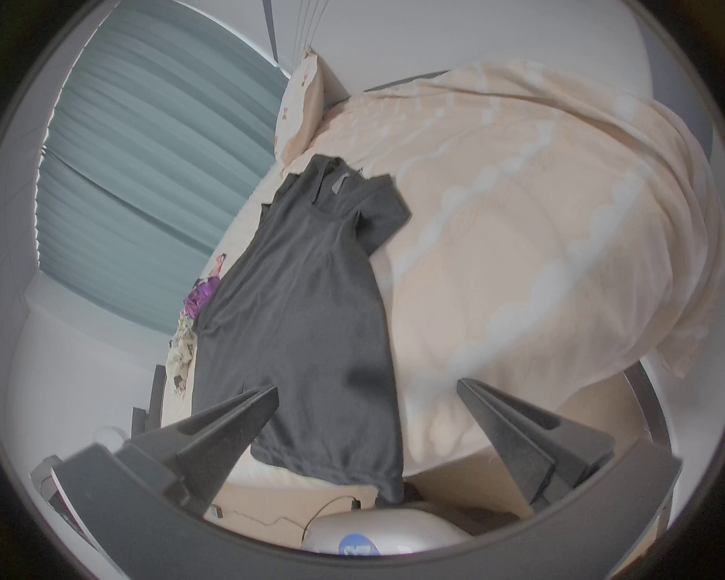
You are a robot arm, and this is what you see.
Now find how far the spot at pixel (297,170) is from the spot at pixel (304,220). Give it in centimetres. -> 32.5 centimeters
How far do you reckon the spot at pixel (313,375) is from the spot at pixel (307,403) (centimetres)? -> 2.3 centimeters
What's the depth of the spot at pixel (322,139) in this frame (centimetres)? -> 50.2 centimeters
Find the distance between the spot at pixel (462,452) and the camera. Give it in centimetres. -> 7.7 centimeters
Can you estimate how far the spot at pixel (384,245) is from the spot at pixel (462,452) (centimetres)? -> 14.2 centimeters
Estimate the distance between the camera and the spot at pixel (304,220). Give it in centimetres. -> 26.1 centimeters
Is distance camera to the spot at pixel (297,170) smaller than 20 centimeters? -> No
